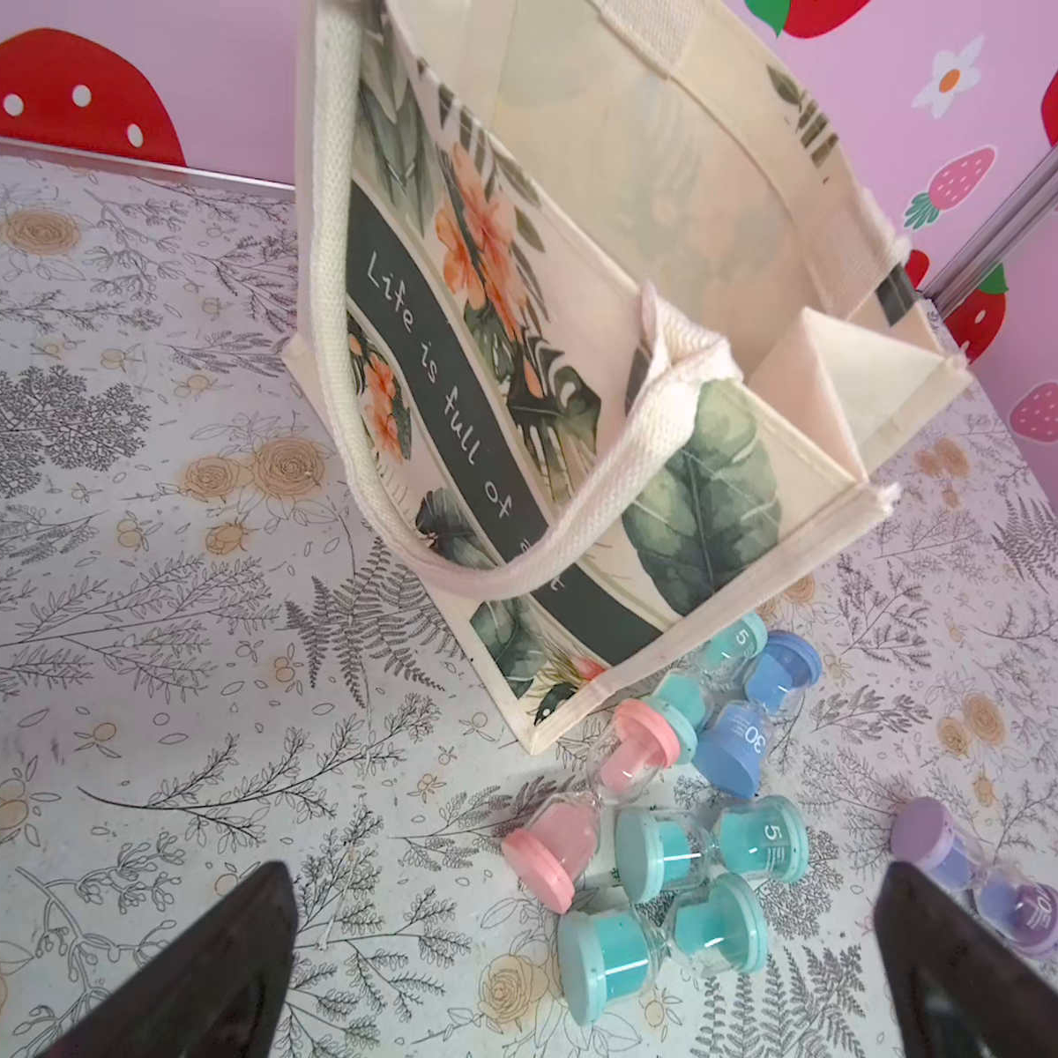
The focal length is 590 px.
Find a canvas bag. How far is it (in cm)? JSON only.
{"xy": [664, 391], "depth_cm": 14.9}
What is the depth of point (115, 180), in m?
0.418
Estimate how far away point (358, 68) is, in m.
0.209
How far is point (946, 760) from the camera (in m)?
0.427
